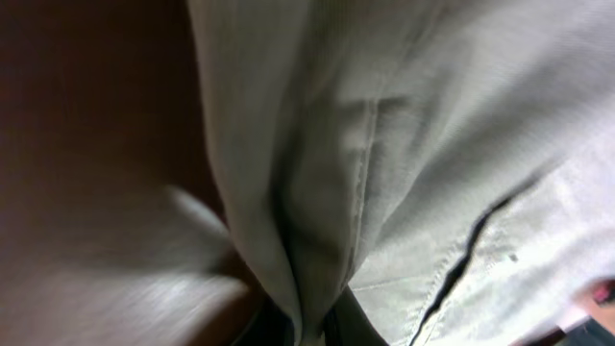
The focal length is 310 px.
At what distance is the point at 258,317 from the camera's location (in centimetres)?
6.5

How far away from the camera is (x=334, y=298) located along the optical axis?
74 millimetres

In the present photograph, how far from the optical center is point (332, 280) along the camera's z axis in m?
0.086

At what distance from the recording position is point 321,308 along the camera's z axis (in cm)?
8.0
